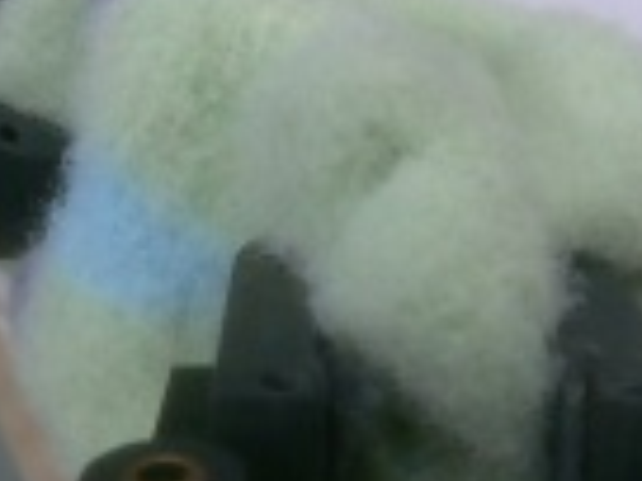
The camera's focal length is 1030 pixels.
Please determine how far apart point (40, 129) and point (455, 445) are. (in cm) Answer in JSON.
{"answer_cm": 7}
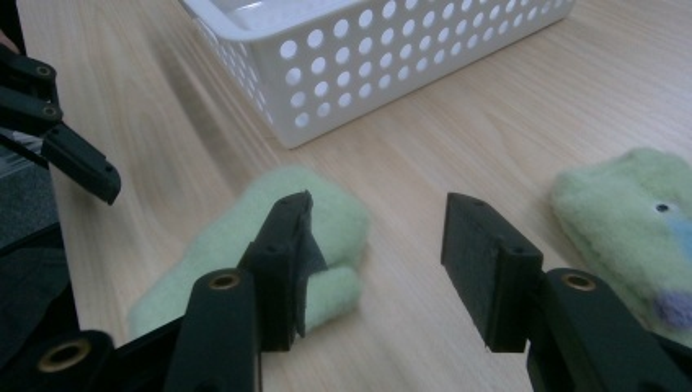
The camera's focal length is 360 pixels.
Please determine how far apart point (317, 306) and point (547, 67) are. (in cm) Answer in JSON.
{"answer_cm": 24}
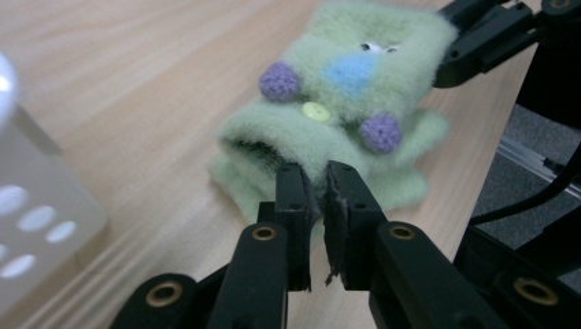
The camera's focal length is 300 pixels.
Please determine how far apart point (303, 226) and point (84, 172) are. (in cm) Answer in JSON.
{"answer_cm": 12}
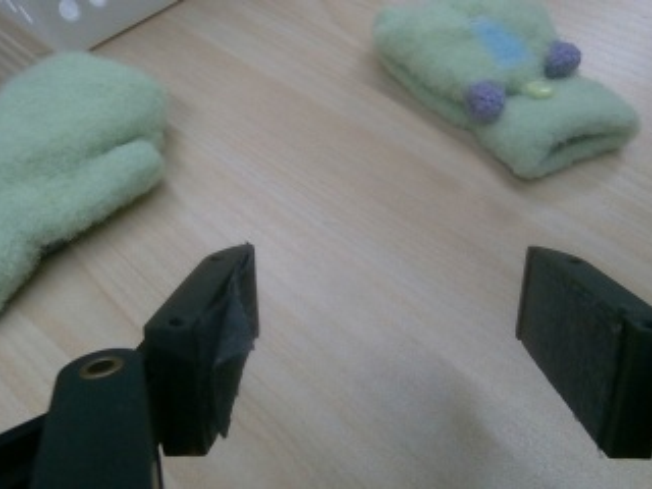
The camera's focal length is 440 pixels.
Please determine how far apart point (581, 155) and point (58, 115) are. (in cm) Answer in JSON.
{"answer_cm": 20}
